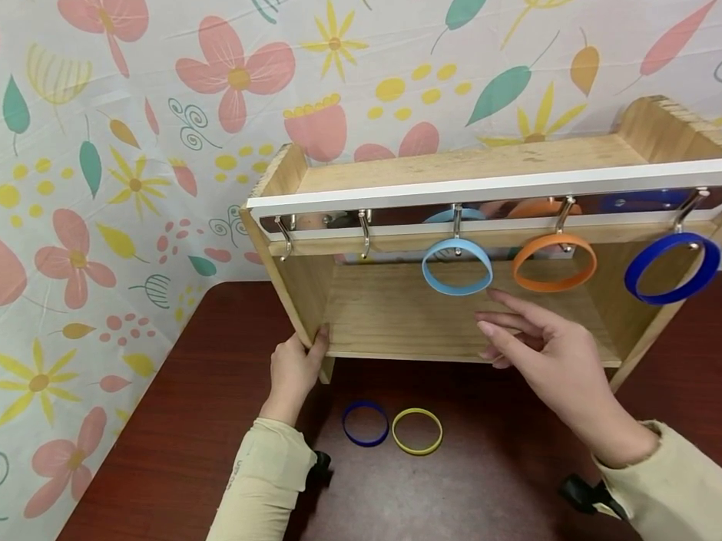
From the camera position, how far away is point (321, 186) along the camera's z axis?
45.2cm

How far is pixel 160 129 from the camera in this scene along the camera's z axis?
0.531 metres

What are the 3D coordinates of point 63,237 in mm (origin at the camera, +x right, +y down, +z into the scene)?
(-421, -52, 478)

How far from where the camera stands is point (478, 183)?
11.39 inches

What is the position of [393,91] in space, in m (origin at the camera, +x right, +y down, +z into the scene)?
(0.039, -0.244, 0.454)

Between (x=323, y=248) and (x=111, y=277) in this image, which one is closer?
(x=323, y=248)

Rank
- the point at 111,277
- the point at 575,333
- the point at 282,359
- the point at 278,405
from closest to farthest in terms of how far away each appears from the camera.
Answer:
the point at 575,333
the point at 278,405
the point at 282,359
the point at 111,277

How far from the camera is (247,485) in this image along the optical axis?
0.379 metres

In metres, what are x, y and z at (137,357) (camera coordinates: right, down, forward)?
(-0.391, 0.170, 0.603)

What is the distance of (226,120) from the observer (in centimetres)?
48.7

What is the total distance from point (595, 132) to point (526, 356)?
33.4 centimetres

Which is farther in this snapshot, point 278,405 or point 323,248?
point 278,405

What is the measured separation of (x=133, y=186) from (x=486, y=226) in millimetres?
575

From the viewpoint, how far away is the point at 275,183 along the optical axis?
39.5 centimetres

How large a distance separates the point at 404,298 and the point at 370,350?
115 mm

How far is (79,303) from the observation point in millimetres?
488

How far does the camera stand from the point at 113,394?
1.775ft

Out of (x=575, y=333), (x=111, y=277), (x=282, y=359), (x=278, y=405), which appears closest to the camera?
(x=575, y=333)

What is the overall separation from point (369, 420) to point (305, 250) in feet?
1.051

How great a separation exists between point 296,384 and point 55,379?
315 millimetres

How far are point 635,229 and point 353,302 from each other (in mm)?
365

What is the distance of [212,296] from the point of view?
0.869 meters

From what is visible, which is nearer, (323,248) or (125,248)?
(323,248)
